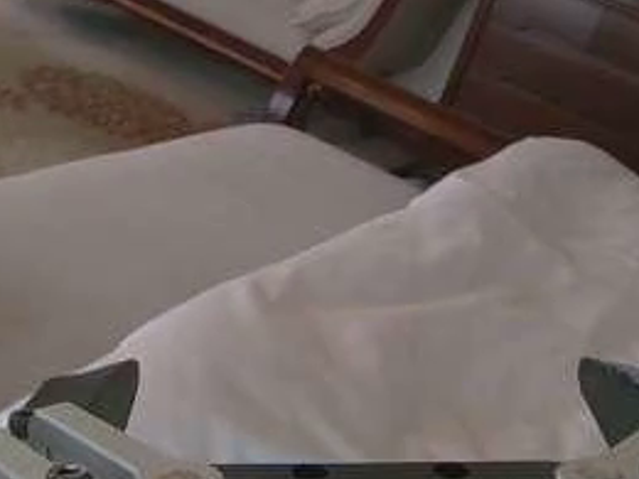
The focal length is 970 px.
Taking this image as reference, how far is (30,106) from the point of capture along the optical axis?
2.665 metres

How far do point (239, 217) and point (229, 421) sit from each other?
2.742ft

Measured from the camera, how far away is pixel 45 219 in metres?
1.107

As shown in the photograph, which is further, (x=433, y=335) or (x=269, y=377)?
(x=433, y=335)

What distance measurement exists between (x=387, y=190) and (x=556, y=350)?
2.899 ft

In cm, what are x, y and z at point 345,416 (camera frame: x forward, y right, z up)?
(58.3, 1.5, -10.3)

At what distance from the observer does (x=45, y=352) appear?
86.7 cm

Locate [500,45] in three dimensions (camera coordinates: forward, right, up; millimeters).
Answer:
(3207, 604, 651)

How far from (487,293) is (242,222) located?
51.7cm

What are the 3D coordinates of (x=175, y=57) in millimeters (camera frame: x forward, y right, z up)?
(3699, -555, 704)

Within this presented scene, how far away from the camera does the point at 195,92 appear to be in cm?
339.0

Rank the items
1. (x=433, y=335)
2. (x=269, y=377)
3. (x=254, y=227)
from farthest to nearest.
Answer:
(x=254, y=227)
(x=433, y=335)
(x=269, y=377)

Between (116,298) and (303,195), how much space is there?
547mm

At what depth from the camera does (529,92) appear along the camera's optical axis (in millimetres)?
3197

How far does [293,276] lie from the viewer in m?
0.716

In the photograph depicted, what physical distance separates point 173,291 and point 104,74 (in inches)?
89.58

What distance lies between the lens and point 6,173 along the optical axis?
2.238m

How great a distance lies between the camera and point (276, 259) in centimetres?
124.6

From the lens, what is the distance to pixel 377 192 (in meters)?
1.654

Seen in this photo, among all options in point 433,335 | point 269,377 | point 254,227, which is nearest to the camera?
point 269,377

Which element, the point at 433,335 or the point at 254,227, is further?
the point at 254,227

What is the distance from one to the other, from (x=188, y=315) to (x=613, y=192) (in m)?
1.045
